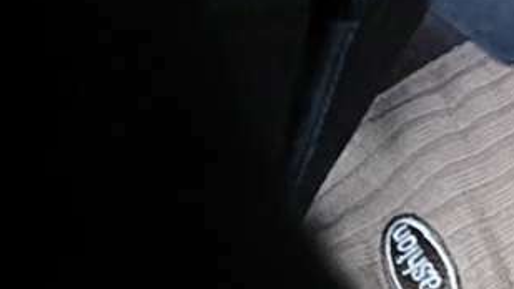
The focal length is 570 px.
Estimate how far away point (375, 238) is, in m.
0.120
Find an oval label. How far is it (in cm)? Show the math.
Pixel: (423, 276)
Endpoints: (393, 285), (450, 256)
Size in pixels = √((450 − 393)² + (285 − 256)²) = 64 px
Physical size ≈ 1.3 cm
Depth = focal length × physical size ÷ size in pixels = 570 × 1.3 ÷ 64 = 11.6 cm
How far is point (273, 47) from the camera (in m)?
0.075
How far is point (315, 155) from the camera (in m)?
0.100
